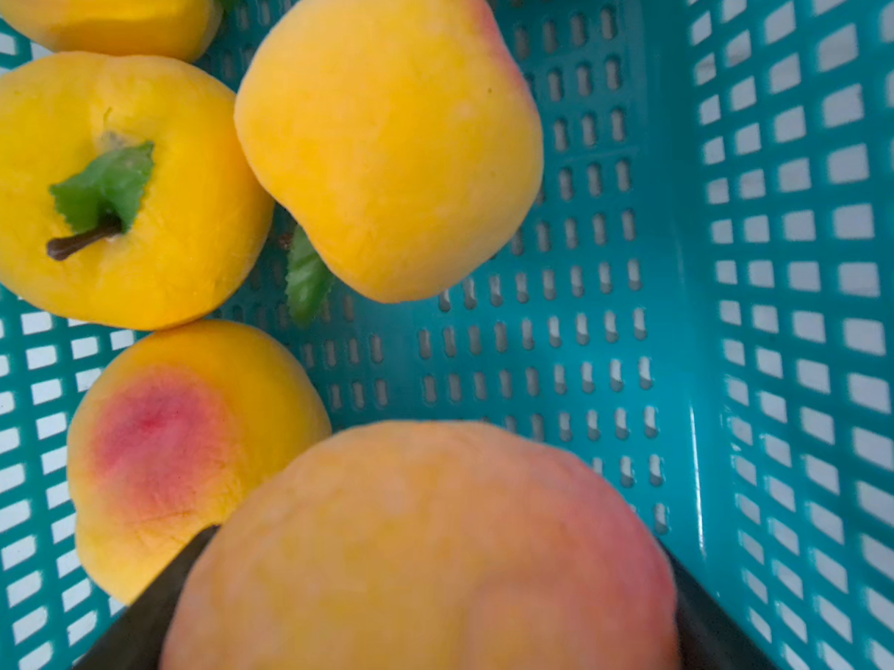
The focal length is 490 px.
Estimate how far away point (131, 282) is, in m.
0.131
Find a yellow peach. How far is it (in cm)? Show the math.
Location: (385, 104)
Endpoints: (291, 212), (502, 42)
Span in pixels = sqrt((502 - 291)^2 + (212 - 42)^2) = 271 px
Physical span ≈ 6.1 cm
Depth = focal length * physical span / span in pixels = 490 * 6.1 / 271 = 11.0 cm
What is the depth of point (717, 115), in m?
0.138
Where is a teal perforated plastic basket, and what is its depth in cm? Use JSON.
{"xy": [806, 303], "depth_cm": 11.5}
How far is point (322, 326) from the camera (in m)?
0.184
